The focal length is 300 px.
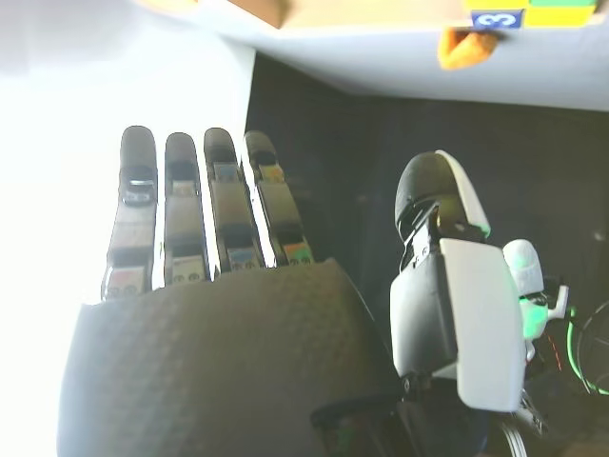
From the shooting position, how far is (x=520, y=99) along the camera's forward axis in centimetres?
53.3

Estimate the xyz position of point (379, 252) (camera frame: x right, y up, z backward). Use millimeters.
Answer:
(191, -42, -811)

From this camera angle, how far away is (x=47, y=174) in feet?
1.072

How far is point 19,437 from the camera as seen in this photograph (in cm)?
37.1

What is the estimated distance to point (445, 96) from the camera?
0.605 metres

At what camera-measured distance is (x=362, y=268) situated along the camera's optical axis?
2.789 ft

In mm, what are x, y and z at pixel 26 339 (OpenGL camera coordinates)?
(-342, -124, -349)

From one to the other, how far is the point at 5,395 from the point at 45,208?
237mm

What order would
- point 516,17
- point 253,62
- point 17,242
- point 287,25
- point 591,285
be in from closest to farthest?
point 516,17
point 287,25
point 17,242
point 253,62
point 591,285

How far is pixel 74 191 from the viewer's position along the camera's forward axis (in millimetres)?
350

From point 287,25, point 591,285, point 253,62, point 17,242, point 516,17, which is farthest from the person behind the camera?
point 591,285

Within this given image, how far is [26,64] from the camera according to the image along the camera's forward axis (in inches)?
11.36

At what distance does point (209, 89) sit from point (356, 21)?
271mm

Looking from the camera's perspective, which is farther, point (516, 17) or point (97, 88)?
point (97, 88)

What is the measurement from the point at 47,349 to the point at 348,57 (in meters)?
0.568

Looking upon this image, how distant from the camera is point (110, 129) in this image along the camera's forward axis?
359mm

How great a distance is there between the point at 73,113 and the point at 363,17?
0.327m

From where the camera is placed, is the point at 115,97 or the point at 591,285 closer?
the point at 115,97

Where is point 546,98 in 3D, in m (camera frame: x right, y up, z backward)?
(0.410, 0.238, -0.497)

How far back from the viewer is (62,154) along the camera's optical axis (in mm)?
332

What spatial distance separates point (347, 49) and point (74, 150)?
363mm

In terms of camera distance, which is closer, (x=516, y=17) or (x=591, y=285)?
(x=516, y=17)

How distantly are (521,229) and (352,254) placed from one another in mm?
399
